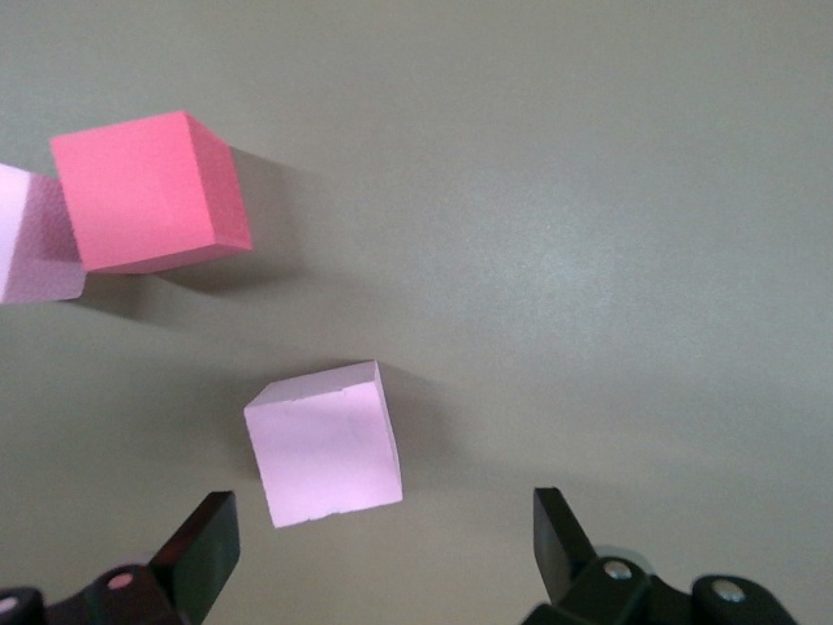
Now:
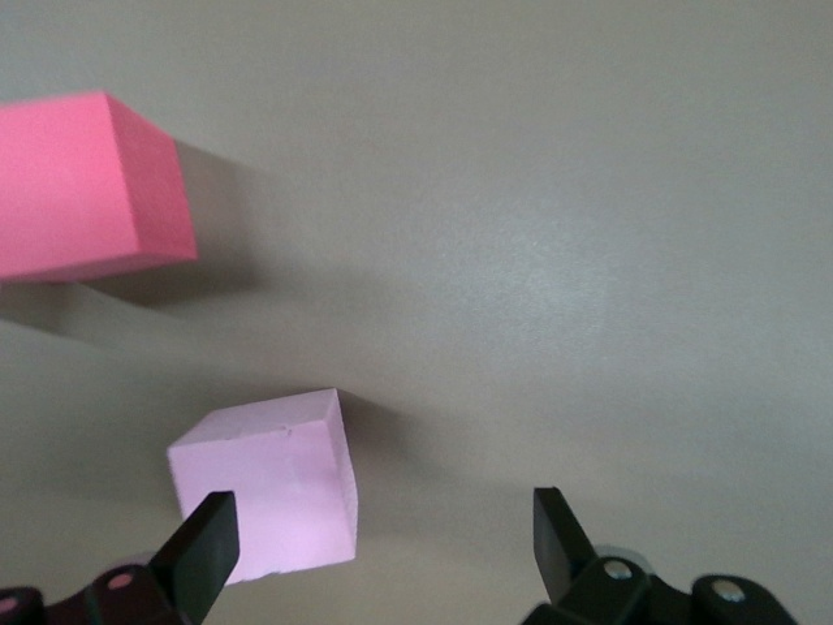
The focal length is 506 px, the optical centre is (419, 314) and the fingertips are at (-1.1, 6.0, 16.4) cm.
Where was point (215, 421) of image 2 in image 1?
[279, 388]
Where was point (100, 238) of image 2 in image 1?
[183, 234]
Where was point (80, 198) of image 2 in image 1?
[165, 200]
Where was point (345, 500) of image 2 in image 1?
[392, 451]
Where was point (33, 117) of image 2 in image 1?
[127, 135]
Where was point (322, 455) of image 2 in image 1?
[371, 412]
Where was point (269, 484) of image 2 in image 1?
[329, 437]
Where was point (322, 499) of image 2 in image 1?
[373, 450]
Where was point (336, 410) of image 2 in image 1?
[378, 379]
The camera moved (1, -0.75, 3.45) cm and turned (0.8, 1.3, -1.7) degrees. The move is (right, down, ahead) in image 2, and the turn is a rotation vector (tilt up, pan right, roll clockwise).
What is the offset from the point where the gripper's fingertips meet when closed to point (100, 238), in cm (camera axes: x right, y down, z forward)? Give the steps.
In image 1: (183, 234)
Lens distortion: small
Corrected for the turn = (183, 234) rotated by (-0.8, -1.3, 1.7) degrees = (172, 233)
Parallax in x = 172 - 100 = 72 px
Pixels from centre = 172 - 419 = -247 px
Depth = (focal length × move right - pixels from centre × move ahead) / parallax = (506 × 1 - (-247) × 3.45) / 72 = (506 - (-852.15)) / 72 = 1358.15 / 72 = 18.9 cm
Right of the camera ≈ -12.1 cm
Down from the camera ≈ -2.9 cm
Offset = (right, down, depth) - fingertips = (-12.1, -2.9, 18.9) - (-1.1, 6.0, 16.4) = (-11.0, -8.9, 2.5) cm
Between the fingers? no
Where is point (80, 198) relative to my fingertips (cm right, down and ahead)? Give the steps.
In image 1: (165, 200)
Lens distortion: small
Corrected for the turn = (165, 200) rotated by (-0.8, -1.3, 1.7) degrees = (155, 198)
Parallax in x = 155 - 80 = 75 px
Pixels from centre = 155 - 419 = -264 px
Depth = (focal length × move right - pixels from centre × move ahead) / parallax = (506 × 1 - (-264) × 3.45) / 75 = (506 - (-910.8)) / 75 = 1416.8 / 75 = 18.9 cm
Right of the camera ≈ -12.9 cm
Down from the camera ≈ -4.4 cm
Offset = (right, down, depth) - fingertips = (-12.9, -4.4, 18.9) - (-1.1, 6.0, 16.4) = (-11.8, -10.4, 2.5) cm
Between the fingers? no
